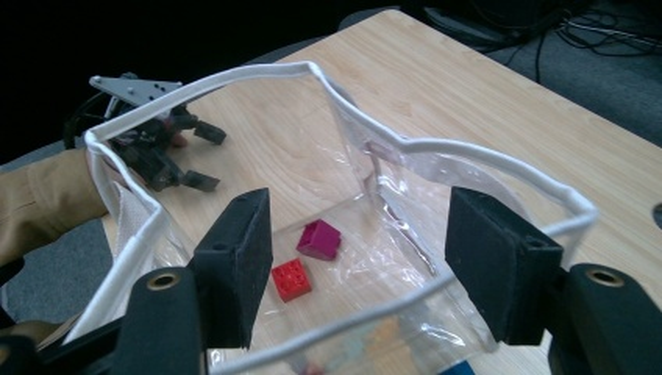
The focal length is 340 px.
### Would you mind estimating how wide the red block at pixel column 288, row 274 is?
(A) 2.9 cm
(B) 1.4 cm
(A) 2.9 cm

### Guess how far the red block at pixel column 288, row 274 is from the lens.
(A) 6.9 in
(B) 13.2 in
(B) 13.2 in

